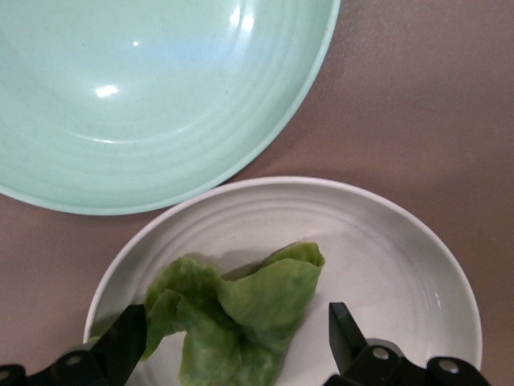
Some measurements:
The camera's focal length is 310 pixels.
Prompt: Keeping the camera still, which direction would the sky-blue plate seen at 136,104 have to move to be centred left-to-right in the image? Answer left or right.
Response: Right

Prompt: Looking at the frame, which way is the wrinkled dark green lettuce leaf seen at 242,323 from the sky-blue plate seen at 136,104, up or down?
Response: Down

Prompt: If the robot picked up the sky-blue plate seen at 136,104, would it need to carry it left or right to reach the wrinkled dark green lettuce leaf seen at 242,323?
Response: Right

